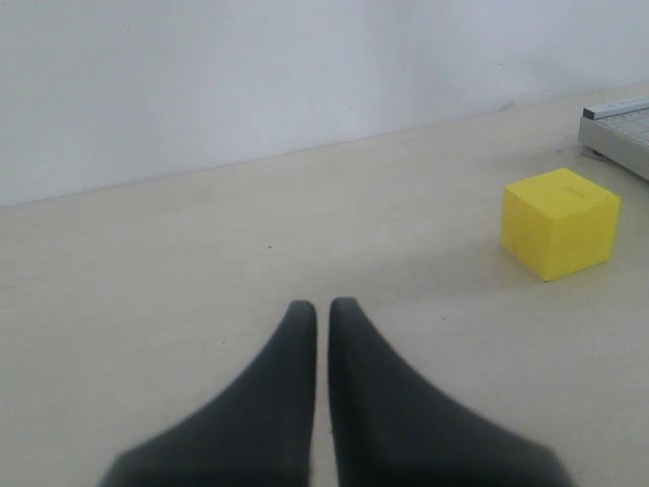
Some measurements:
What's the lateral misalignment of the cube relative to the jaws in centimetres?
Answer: 17.4 right
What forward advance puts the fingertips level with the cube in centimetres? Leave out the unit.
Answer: 24.9
